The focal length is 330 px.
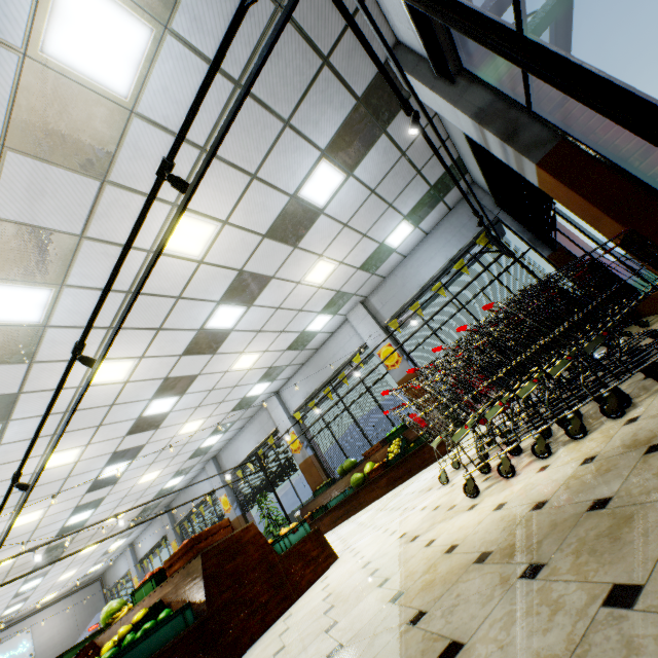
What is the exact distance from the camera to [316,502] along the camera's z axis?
34.7ft

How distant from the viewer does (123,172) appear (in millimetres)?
4031

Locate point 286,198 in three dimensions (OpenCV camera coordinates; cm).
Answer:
(-75, -228, 577)

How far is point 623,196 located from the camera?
326 centimetres

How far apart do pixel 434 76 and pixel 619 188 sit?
106 inches

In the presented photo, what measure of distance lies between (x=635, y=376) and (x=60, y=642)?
2928cm

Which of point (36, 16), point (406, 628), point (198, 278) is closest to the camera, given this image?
point (406, 628)

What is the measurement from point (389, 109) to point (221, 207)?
323cm

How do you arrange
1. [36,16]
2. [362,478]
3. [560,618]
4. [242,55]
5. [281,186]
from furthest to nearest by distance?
[362,478]
[281,186]
[242,55]
[36,16]
[560,618]

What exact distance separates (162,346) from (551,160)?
725 centimetres

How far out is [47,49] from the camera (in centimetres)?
294

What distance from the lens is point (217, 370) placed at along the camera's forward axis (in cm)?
913

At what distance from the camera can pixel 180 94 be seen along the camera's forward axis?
374 cm

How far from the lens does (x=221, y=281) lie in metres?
6.46

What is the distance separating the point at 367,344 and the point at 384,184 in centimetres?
510

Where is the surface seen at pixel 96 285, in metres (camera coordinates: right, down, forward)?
(-3.55, -0.67, 5.02)

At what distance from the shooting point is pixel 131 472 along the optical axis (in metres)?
11.3

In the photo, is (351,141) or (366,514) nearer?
(351,141)

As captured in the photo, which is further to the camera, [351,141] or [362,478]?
[362,478]

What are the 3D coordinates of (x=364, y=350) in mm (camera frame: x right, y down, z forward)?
(1194, 710, 11078)

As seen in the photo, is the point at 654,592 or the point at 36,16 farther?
the point at 36,16

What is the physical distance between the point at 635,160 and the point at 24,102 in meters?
5.90

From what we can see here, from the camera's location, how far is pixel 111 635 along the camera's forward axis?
14.4 feet
